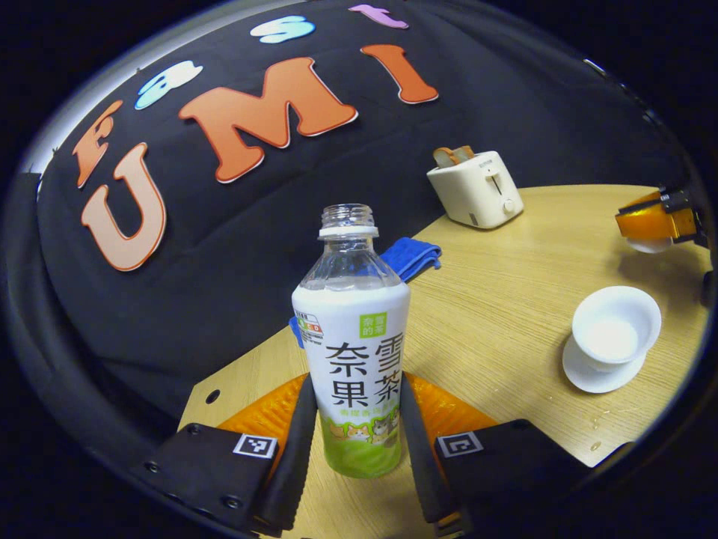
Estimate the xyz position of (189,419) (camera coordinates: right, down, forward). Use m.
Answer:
(-0.394, 0.396, 0.341)

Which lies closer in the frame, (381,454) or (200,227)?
(381,454)

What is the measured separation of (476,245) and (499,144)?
1.554 feet

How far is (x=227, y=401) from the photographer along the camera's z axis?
14.10 inches

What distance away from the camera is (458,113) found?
522 millimetres

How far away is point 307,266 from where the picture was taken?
1.745 ft

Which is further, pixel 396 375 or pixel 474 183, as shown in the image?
pixel 474 183

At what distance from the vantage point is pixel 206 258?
0.439 metres

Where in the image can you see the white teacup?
(615, 328)

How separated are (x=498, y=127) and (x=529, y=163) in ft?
0.553

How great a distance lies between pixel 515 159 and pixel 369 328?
84.6cm

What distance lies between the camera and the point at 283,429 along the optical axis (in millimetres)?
76

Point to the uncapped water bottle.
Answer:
(354, 352)

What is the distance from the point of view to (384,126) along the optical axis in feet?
1.680

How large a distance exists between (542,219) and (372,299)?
0.526 metres

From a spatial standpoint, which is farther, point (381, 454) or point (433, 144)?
point (433, 144)

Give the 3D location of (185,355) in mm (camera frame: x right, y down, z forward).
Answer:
(-447, 249, 458)

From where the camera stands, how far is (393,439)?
0.119 m

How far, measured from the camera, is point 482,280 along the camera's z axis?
35.3 centimetres
